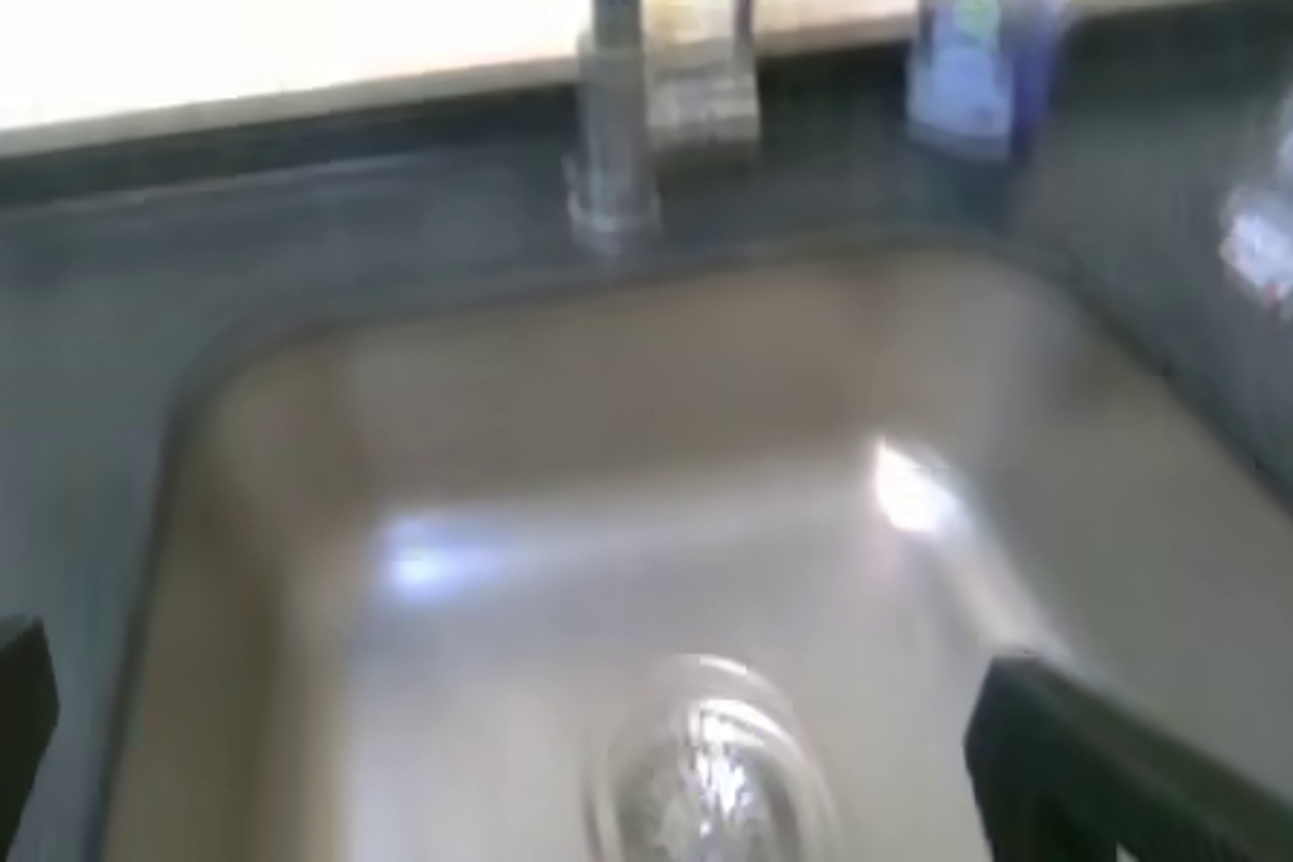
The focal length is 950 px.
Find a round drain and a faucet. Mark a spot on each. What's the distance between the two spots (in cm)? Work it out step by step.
Round drain: at (704, 791), depth ≈ 44.5 cm
Faucet: at (666, 91), depth ≈ 47.7 cm
Difference across the image ≈ 33.9 cm
Depth difference = 47.7 − 44.5 = 3.2 cm
Total distance = √(difference across the image² + depth difference²) = √(33.9² + 3.2²) = 34.1 cm
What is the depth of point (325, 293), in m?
0.48
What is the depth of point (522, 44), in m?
0.55
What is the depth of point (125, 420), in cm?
42.3
